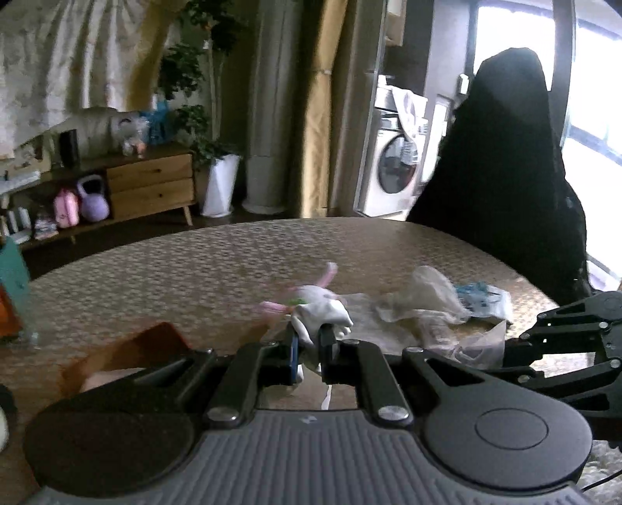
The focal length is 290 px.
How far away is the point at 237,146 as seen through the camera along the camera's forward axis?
172.8 cm

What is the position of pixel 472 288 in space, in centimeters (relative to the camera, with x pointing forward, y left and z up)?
(52.7, -33.6, -6.1)

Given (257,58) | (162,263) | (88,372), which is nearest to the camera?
(88,372)

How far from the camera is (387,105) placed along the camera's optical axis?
169.7 cm

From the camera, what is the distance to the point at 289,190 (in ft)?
6.028

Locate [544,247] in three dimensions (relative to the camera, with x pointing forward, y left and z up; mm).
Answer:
(717, -772, 37)

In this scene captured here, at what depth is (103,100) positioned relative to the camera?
1.106 meters

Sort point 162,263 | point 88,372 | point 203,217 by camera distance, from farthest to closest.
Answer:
point 203,217 > point 162,263 > point 88,372

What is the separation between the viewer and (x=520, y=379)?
128 millimetres

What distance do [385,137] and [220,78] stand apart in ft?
3.736

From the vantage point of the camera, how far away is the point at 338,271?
582 mm

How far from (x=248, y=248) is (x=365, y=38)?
1.476m

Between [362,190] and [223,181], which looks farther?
[362,190]

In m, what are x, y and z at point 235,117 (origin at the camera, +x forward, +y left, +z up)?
(1.640, 0.458, 0.887)

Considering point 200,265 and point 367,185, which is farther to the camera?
point 367,185

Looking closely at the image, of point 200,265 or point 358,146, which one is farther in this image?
point 358,146

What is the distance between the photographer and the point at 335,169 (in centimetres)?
174.8

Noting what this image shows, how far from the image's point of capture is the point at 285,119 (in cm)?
159.5

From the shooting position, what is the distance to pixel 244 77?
1.526 metres

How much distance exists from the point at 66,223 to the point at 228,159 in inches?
40.73

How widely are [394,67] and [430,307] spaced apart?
2329mm

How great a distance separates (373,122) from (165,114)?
130.7 cm

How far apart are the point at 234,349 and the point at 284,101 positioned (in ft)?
5.089
